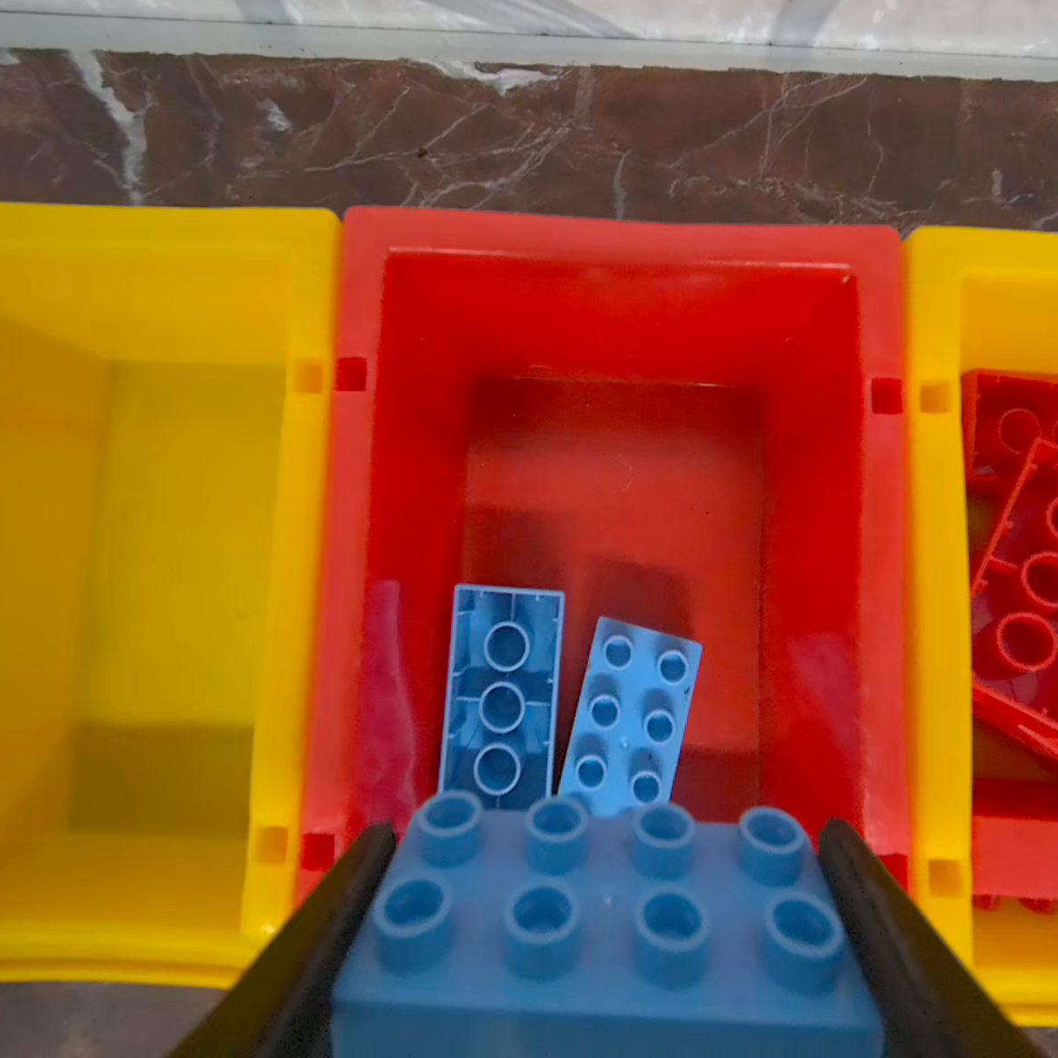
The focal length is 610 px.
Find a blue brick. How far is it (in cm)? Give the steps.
Position in the image: (539, 939)
Opposite edges: (363, 925), (841, 925)
Apparent size = 841 - 363 = 478 px
Real size ≈ 5.3 cm
Depth = focal length × real size / apparent size = 610 × 5.3 / 478 = 6.8 cm
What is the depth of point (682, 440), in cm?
20.1
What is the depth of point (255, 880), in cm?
11.8
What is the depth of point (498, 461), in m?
0.201
